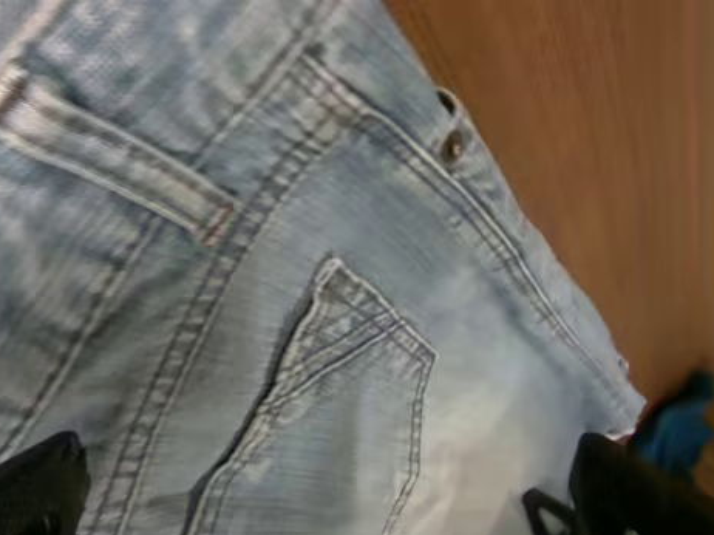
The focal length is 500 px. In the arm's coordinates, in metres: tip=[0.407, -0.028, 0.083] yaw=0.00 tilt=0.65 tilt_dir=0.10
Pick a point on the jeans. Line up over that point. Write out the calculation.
Jeans: at (197, 257)
Where the gripper would land: (162, 296)
Error right in the image ≈ 0.013 m
Error up in the image ≈ 0.010 m
Image right, in the arm's axes = (cos(yaw), sin(yaw)) = (cos(0.00), sin(0.00)) = (1.000, 0.000)
Image up, in the arm's axes = (-sin(yaw), cos(yaw)) = (0.000, 1.000)
Move = error right * image right + error up * image up = 0.013 * (1.000, 0.000) + 0.010 * (0.000, 1.000) = (0.013, 0.010) m
Target = tip + move = (0.407, -0.028) + (0.013, 0.010) = (0.420, -0.018) m
Distance to move = sqrt(0.013^2 + 0.010^2) = 0.016 m
Lined up to begin with (within 0.02 m)? 0.016 < 0.02, so yes
